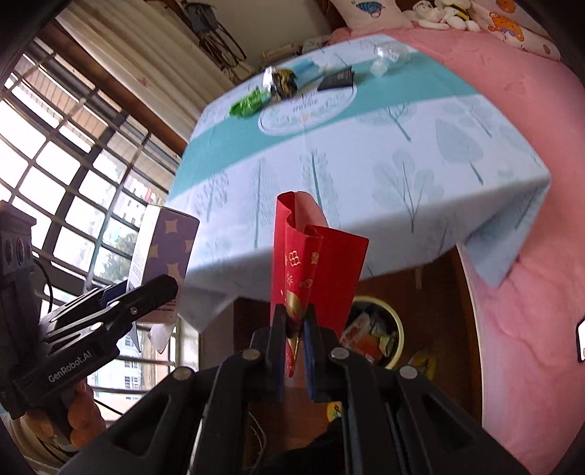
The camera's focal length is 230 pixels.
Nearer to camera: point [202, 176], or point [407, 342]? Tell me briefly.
Point [202, 176] is closer to the camera.
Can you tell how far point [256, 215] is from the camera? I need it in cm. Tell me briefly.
Point [256, 215] sits about 28.5cm away.
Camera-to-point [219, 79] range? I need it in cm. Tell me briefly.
Somewhere near 80.5cm.
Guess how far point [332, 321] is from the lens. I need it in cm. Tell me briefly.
It's roughly 12.5cm from the lens.
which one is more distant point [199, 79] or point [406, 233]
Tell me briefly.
It's point [199, 79].
